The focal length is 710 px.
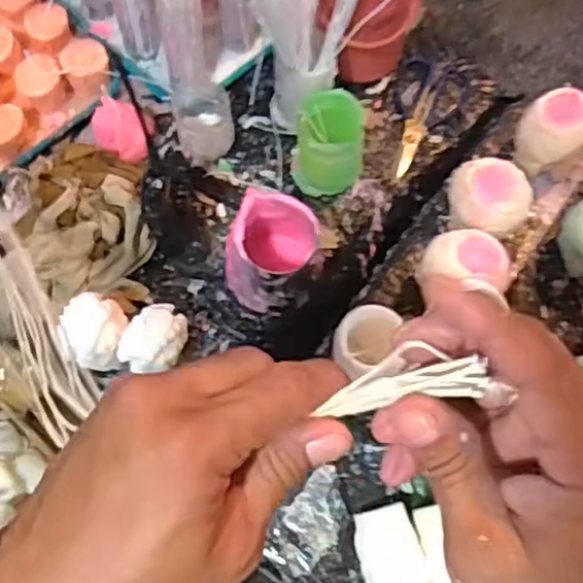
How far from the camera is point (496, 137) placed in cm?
82.7

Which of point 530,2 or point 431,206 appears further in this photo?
point 530,2

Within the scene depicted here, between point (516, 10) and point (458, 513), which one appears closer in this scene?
point (458, 513)

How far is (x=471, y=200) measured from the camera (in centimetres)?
71.0

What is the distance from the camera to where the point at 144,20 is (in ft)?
2.639

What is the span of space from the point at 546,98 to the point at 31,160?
57.2 centimetres

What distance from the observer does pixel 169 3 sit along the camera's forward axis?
2.303ft

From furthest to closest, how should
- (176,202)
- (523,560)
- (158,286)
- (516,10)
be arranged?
(516,10), (158,286), (176,202), (523,560)

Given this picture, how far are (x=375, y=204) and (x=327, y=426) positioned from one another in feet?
1.830

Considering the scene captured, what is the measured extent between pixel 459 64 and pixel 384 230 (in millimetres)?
232

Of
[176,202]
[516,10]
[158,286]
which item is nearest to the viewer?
[176,202]

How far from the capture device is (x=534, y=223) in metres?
0.787

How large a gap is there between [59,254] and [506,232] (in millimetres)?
463

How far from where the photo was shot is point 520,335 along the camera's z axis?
231mm

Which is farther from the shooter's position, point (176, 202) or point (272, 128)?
point (272, 128)

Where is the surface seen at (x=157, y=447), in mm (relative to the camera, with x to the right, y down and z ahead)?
(-42, 49, 225)

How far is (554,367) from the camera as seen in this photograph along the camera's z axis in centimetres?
23.2

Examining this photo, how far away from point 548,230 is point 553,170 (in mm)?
79

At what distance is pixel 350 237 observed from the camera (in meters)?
0.786

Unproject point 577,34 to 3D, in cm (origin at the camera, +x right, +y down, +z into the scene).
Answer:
(76.1, -68.4, 185.5)

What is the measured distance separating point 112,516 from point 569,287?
64.9cm

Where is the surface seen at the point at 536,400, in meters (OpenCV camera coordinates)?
(0.080, 0.035, 0.231)

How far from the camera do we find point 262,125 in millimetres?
826
